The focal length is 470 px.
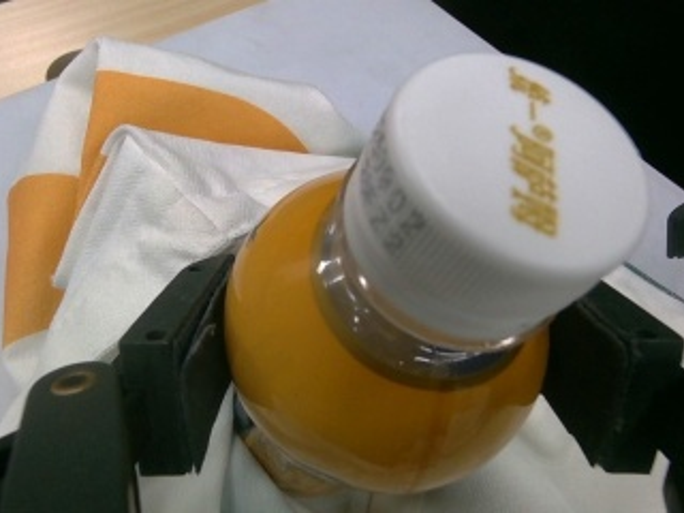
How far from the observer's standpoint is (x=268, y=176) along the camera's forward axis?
0.15m

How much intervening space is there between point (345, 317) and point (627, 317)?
47 millimetres

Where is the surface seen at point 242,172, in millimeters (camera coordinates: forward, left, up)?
(146, 31, 27)

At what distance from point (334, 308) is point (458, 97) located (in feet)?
0.10

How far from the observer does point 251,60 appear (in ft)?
0.94

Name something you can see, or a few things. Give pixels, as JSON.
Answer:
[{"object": "white cap", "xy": [499, 182]}, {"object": "bottle", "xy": [402, 321]}]

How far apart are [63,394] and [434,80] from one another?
0.06 metres

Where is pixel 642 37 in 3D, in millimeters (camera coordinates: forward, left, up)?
(341, -220, 160)

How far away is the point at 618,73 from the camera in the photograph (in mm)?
367

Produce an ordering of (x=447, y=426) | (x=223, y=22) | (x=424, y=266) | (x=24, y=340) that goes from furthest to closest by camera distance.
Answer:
(x=223, y=22) → (x=24, y=340) → (x=447, y=426) → (x=424, y=266)

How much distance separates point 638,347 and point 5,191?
0.810 ft

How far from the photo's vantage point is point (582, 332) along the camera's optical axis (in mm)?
77

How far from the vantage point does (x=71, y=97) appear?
172mm

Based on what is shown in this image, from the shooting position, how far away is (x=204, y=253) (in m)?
0.11

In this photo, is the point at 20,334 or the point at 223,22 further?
the point at 223,22

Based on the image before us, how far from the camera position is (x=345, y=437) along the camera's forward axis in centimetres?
6.7

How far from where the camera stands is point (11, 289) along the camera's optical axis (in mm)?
160

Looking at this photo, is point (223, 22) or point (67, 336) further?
point (223, 22)
